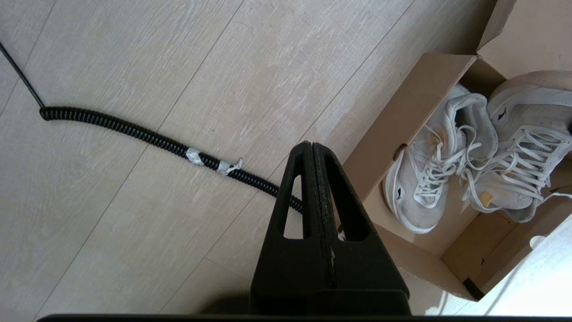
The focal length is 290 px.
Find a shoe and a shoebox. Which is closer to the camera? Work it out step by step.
Shoe: pixel (435, 155), depth ≈ 43.9 cm
Shoebox: pixel (463, 256), depth ≈ 59.6 cm
Comparison: 43.9 < 59.6
Closer: shoe
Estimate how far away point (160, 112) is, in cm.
47.4
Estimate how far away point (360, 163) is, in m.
0.488
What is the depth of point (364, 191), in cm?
44.0
